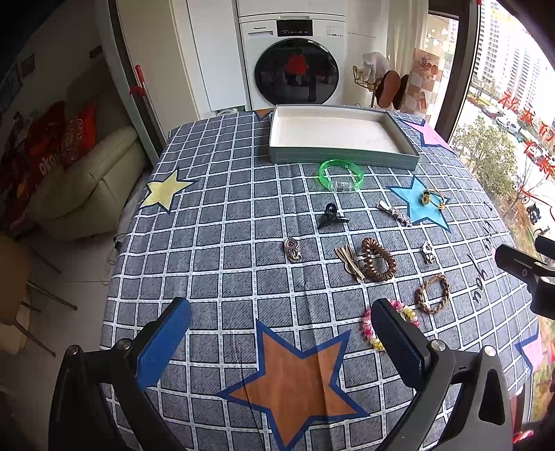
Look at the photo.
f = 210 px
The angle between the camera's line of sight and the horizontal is 53°.
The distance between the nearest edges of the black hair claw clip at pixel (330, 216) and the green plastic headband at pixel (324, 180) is 1.9 inches.
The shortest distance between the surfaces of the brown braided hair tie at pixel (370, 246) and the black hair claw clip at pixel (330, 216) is 1.5 inches.
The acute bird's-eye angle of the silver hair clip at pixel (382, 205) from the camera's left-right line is 40°.
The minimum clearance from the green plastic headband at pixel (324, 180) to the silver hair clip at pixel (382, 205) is 1.6 inches.
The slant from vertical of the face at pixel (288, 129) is 89°.
